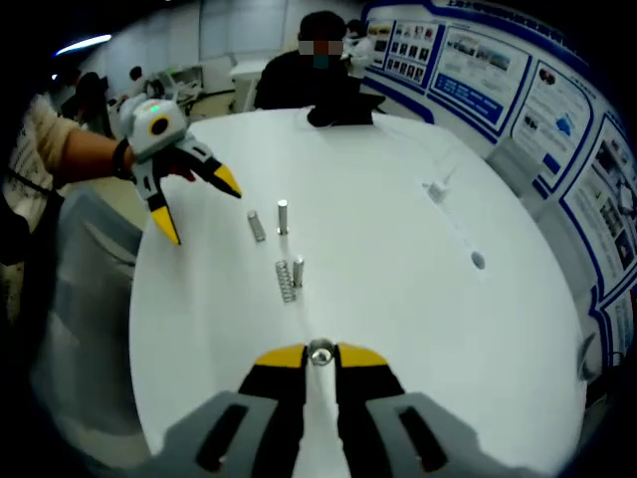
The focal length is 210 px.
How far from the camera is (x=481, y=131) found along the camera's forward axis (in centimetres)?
143.5

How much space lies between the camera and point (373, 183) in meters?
0.407

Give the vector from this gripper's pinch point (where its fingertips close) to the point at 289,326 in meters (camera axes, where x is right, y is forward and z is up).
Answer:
(-0.042, 0.102, -0.031)

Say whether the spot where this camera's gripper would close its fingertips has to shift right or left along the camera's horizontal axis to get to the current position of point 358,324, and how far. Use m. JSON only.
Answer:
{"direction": "right", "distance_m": 0.040}

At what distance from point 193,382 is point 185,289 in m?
0.122

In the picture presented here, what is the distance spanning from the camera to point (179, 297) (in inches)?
8.74

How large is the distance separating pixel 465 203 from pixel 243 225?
503 mm

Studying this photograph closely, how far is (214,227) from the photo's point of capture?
29.4cm

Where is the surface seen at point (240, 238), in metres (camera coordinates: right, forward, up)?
(-0.119, 0.289, 0.010)

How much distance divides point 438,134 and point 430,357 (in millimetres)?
893

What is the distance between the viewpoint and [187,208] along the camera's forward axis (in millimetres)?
309

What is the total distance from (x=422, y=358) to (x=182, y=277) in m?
0.335

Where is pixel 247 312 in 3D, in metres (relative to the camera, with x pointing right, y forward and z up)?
(-0.089, 0.229, -0.079)

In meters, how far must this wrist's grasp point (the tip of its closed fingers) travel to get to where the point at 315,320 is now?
0.114

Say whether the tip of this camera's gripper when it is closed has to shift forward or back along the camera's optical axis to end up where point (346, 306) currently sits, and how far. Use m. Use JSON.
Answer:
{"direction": "forward", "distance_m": 0.125}

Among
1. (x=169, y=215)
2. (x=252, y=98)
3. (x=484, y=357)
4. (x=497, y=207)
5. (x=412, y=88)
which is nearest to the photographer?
(x=169, y=215)

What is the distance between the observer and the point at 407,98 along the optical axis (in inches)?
88.10

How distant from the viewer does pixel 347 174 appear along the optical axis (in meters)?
0.413

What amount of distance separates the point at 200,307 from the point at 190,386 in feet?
0.337

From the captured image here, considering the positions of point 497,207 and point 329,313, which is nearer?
point 329,313

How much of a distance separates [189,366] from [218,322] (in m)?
0.070

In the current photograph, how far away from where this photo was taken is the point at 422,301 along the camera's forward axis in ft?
0.871

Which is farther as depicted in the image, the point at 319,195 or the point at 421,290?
the point at 319,195

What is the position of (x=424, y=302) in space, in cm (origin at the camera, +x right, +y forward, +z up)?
(14.5, 26.5, -8.0)

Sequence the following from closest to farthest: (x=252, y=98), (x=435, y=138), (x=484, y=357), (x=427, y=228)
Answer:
1. (x=484, y=357)
2. (x=427, y=228)
3. (x=435, y=138)
4. (x=252, y=98)

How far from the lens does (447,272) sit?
0.300 m

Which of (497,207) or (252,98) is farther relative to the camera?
(252,98)
